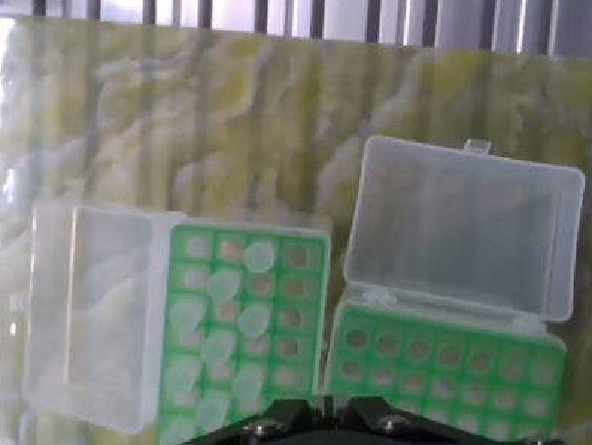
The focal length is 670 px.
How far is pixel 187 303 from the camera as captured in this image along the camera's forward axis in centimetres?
36.1

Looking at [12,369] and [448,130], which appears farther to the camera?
[12,369]

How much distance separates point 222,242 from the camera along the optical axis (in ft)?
1.180

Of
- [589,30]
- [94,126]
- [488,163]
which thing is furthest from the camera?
[94,126]

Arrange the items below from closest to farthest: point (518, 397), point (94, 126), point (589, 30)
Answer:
point (518, 397) → point (589, 30) → point (94, 126)

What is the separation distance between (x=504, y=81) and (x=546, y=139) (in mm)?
51

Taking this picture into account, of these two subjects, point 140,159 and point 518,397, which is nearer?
point 518,397

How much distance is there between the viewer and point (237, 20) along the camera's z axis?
48.2 cm

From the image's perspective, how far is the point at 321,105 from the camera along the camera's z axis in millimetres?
480

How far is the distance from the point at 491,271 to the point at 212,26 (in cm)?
26.5

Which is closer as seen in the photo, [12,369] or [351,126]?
[351,126]

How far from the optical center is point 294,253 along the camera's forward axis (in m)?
0.356

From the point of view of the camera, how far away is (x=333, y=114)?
0.479 metres

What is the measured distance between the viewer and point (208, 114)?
489 mm

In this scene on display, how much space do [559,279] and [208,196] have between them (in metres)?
0.250

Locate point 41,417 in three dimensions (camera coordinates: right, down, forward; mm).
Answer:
(-193, 148, 528)

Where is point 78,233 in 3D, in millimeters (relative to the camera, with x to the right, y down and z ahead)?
(-155, 8, 493)

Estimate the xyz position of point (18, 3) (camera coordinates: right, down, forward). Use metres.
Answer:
(-0.197, -0.156, 0.496)

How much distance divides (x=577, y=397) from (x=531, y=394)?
6.24 inches

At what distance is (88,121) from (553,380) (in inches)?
14.09

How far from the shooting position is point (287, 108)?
48.2 cm

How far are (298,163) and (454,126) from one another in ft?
0.373

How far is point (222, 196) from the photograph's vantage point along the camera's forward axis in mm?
494
